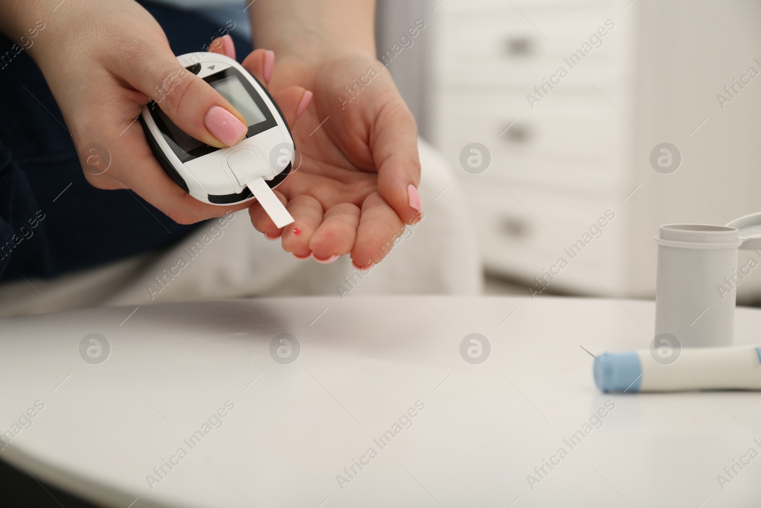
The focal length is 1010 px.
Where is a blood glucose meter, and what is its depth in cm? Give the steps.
Pixel: (234, 161)
Opposite edges: (178, 57), (283, 226)
Apparent span = √((283 - 178)² + (226 - 57)²) = 199 px
True span ≈ 8.7 cm
Distance from the camera = focal length × true span / apparent span = 1010 × 8.7 / 199 = 44.2 cm
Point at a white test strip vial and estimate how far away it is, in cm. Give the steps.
Pixel: (696, 283)
Opposite edges: (695, 346), (696, 224)
Apparent span = √((696 - 695)² + (346 - 224)²) = 122 px
True span ≈ 4.9 cm
Distance from the camera = focal length × true span / apparent span = 1010 × 4.9 / 122 = 40.6 cm
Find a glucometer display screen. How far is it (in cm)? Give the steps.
Pixel: (235, 98)
Opposite edges: (165, 139), (258, 94)
Apparent span = √((258 - 165)² + (139 - 94)²) = 103 px
True span ≈ 4.6 cm
Distance from the camera = focal length × true span / apparent span = 1010 × 4.6 / 103 = 45.1 cm
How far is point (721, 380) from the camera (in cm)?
37.2
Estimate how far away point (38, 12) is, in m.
0.457
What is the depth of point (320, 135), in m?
0.555
